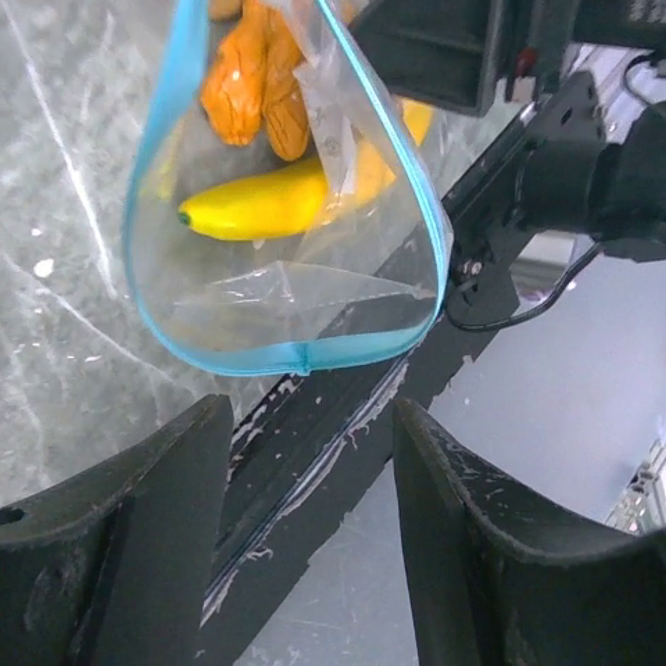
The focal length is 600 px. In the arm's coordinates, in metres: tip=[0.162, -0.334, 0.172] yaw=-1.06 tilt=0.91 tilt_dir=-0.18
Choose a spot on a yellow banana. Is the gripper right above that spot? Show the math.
Yellow banana: at (268, 208)
Spot straight below the gripper: (95, 308)
Error right in the picture: about 0.073 m
Error up in the picture: about 0.045 m
Picture right, in the arm's axes = (cos(yaw), sin(yaw)) = (cos(-1.06), sin(-1.06)) = (0.489, -0.872)
Picture up, in the arm's axes = (-sin(yaw), cos(yaw)) = (0.872, 0.489)
Move = error right * picture right + error up * picture up = 0.073 * (0.489, -0.872) + 0.045 * (0.872, 0.489) = (0.075, -0.042) m
Goal = tip + move = (0.162, -0.334) + (0.075, -0.042) = (0.237, -0.376) m
Length of the move = sqrt(0.075^2 + (-0.042)^2) = 0.086 m
Lined up (within 0.02 m)? 0.086 >= 0.02, so no
